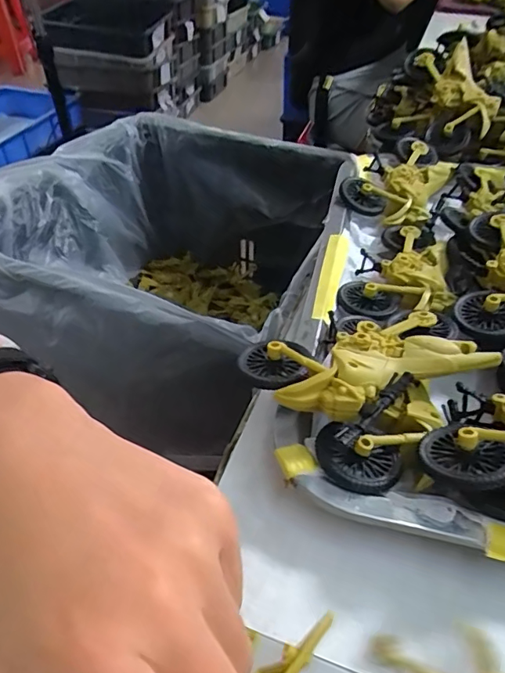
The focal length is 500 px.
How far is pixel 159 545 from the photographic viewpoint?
0.130m

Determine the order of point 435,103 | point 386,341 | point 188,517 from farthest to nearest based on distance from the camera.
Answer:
1. point 435,103
2. point 386,341
3. point 188,517

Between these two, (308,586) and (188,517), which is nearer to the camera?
(188,517)

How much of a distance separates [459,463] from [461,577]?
49mm

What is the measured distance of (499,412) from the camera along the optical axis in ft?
0.735

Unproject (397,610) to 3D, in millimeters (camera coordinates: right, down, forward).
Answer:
(57, 108, 196)

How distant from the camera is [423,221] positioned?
38.4cm

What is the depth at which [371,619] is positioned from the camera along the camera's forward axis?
194 millimetres

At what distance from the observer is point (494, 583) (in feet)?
0.671

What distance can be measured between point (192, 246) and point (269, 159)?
0.277 m

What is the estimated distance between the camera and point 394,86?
526 mm

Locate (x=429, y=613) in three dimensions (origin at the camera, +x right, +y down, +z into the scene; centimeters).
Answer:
(6.9, 10.8, 19.5)

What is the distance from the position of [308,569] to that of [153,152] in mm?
797

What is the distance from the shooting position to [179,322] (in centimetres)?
47.6

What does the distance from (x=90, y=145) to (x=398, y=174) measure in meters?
0.535

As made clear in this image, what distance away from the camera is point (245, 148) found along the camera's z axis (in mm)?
795

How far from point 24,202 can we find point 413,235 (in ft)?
1.718

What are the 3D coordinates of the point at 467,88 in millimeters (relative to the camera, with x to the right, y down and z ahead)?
(189, -219, 453)

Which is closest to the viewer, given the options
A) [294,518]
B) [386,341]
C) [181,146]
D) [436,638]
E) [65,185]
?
[436,638]

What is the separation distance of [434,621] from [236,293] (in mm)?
767

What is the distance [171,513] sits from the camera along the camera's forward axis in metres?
0.141

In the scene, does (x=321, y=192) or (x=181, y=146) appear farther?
(x=181, y=146)

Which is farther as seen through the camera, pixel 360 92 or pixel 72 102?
pixel 72 102
